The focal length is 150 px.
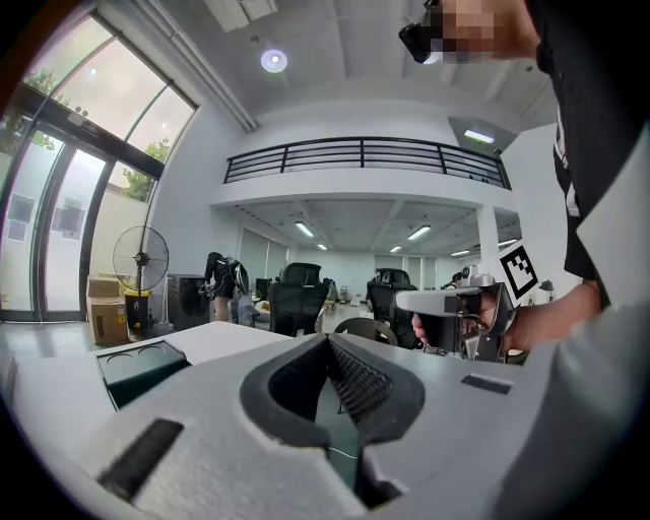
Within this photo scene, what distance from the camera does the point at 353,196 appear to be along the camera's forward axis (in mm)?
2468

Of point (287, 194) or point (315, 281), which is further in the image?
point (287, 194)

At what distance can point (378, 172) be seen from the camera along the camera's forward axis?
2263 mm

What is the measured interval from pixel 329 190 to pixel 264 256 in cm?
403.0

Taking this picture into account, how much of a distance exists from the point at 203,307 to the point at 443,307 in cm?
314.0

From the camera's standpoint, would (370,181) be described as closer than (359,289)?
Yes

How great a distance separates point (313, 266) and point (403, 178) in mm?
2188

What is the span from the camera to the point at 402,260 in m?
5.74

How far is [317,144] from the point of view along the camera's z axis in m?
2.77

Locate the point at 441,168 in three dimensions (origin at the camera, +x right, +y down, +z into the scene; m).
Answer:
(2.210, -1.714, 2.265)

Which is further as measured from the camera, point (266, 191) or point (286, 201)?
point (286, 201)

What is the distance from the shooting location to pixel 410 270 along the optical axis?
5.54 m

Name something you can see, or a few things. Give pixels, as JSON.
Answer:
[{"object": "box", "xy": [140, 368]}]

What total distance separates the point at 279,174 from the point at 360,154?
5.135 ft

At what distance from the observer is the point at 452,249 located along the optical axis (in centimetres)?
498.0

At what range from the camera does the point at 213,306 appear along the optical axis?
2.42 meters

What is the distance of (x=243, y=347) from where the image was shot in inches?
21.82

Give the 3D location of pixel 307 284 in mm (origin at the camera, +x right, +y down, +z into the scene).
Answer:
(-135, 201, 1109)
